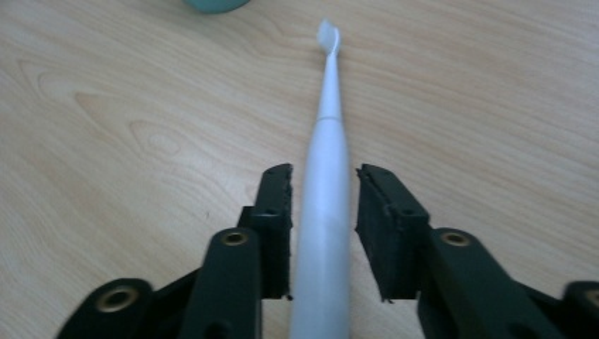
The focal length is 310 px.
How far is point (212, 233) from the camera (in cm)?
16.6
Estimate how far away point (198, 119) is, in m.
0.202
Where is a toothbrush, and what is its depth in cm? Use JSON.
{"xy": [321, 286], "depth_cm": 12.9}
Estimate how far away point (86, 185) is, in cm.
18.6
